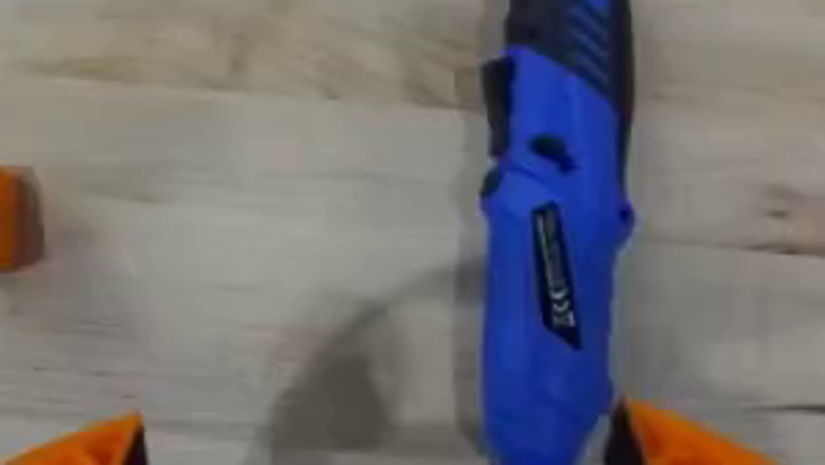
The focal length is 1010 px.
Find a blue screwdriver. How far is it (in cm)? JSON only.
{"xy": [555, 206], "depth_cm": 35.4}
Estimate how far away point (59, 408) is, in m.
0.408
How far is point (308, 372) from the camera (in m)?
0.403
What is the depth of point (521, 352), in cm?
35.6
